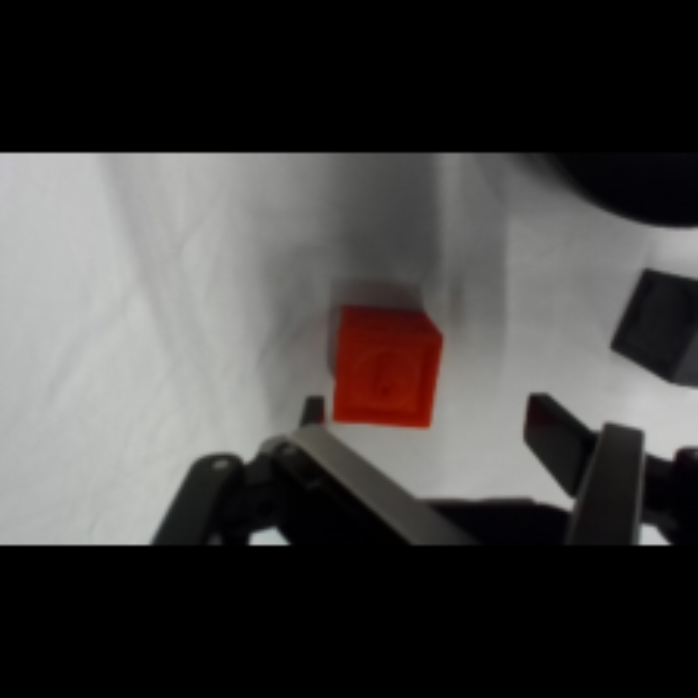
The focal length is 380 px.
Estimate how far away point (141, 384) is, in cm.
25.7
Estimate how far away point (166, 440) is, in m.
0.271
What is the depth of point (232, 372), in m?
0.255
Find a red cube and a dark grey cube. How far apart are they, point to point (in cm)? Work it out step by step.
Red cube: at (384, 366), depth ≈ 20.3 cm
Dark grey cube: at (662, 328), depth ≈ 21.7 cm
Offset in the image plane ≈ 16.2 cm
Depth offset = 21.7 − 20.3 = 1.4 cm
Total distance = √(offset in the image plane² + depth offset²) = √(16.2² + 1.4²) = 16.3 cm
